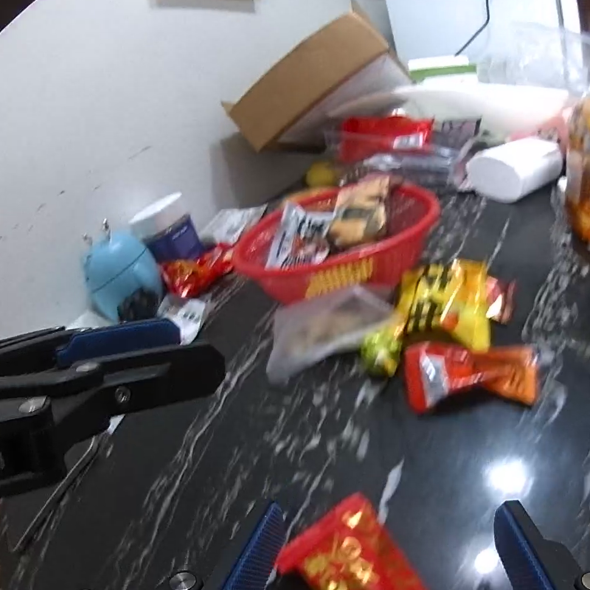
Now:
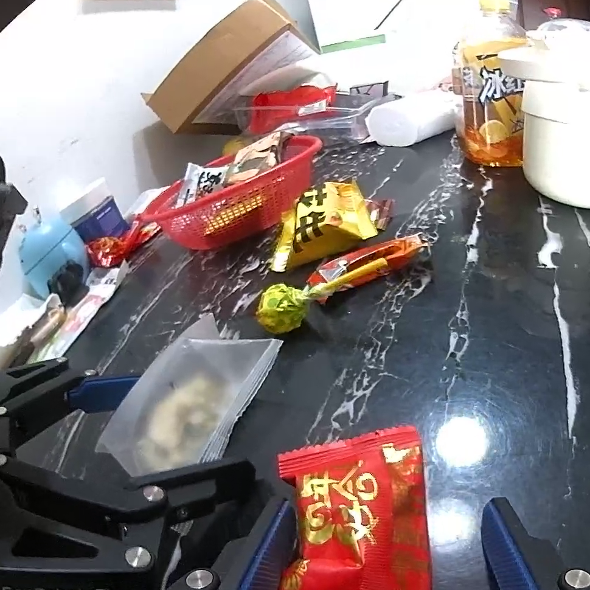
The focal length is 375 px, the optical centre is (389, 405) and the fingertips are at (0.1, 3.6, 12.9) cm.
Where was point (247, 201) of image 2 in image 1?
[357, 266]
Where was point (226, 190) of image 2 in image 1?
[335, 253]
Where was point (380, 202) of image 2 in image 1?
[503, 286]
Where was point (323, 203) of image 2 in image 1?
[446, 288]
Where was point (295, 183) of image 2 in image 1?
[408, 250]
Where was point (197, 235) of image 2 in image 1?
[297, 293]
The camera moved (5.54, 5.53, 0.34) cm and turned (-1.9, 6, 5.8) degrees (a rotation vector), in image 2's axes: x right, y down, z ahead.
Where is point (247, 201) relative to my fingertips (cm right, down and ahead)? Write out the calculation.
Match in image 1: (357, 266)
Lens distortion: too large to triangulate
Depth ≈ 24.2 cm
Right of the camera ≈ -10.9 cm
Down from the camera ≈ -15.7 cm
Offset = (right, down, depth) − fingertips = (-10.9, -15.7, 24.2) − (0.1, 3.6, 12.9) = (-11.0, -19.3, 11.3) cm
Between the fingers? no
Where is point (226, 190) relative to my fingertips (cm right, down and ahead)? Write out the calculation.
Match in image 1: (335, 253)
Lens distortion: too large to triangulate
Depth ≈ 21.9 cm
Right of the camera ≈ -11.7 cm
Down from the camera ≈ -15.5 cm
Offset = (right, down, depth) − fingertips = (-11.7, -15.5, 21.9) − (0.1, 3.6, 12.9) = (-11.8, -19.1, 9.0) cm
Between the fingers? no
